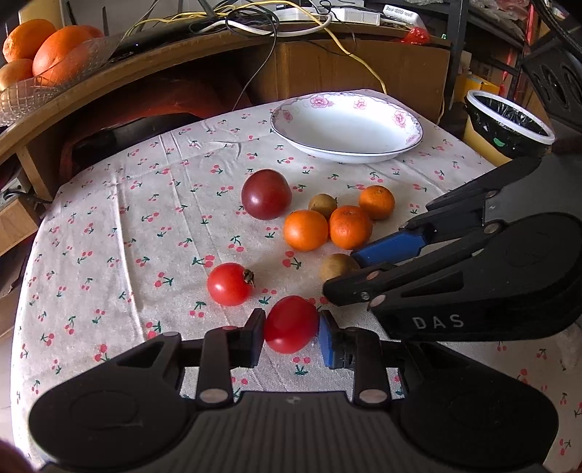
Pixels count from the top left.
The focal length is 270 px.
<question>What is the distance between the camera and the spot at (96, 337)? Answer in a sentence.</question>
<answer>The depth at the spot at (96, 337) is 0.153 metres.</answer>
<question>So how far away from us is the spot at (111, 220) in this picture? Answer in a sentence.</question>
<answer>The distance between the lens and the spot at (111, 220) is 0.234 metres.</answer>
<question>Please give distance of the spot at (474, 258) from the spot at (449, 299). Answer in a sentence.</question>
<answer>The segment joining the spot at (474, 258) and the spot at (449, 299) has a length of 0.021 metres.</answer>
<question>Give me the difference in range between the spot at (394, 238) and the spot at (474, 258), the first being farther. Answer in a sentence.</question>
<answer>Seen from the camera, the spot at (394, 238) lies further off than the spot at (474, 258) by about 0.079 metres.</answer>
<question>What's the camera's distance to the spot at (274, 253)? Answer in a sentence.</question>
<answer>The spot at (274, 253) appears at a camera distance of 0.207 metres.</answer>
